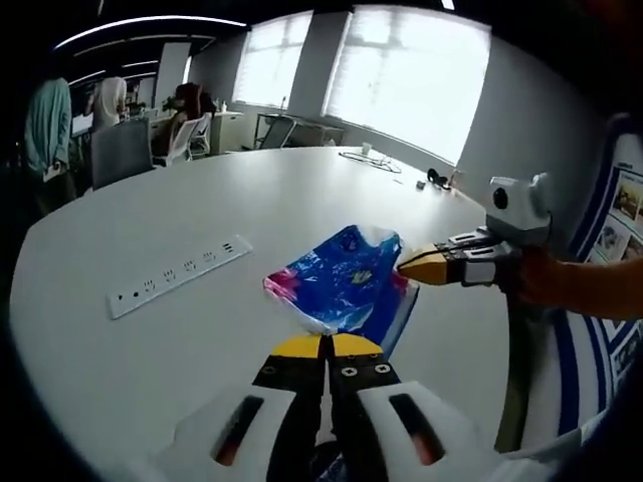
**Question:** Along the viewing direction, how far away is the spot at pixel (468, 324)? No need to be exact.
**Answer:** Judging by eye, the spot at pixel (468, 324) is 34 cm from the camera.

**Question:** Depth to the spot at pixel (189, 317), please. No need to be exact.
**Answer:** The range from the camera to the spot at pixel (189, 317) is 24 cm.

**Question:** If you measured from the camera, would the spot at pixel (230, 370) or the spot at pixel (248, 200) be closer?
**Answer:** Of the spot at pixel (230, 370) and the spot at pixel (248, 200), the lower depth value goes to the spot at pixel (230, 370).

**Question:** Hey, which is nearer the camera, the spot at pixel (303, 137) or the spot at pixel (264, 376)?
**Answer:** Of the spot at pixel (264, 376) and the spot at pixel (303, 137), the one nearer the lens is the spot at pixel (264, 376).

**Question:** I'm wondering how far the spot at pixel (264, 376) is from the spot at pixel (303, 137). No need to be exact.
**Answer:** The vector from the spot at pixel (303, 137) to the spot at pixel (264, 376) has a length of 247 cm.

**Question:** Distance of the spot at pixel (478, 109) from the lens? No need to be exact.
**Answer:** The distance between the lens and the spot at pixel (478, 109) is 132 cm.

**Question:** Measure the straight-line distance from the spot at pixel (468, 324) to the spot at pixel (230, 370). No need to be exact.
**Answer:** The distance of the spot at pixel (468, 324) from the spot at pixel (230, 370) is about 43 cm.

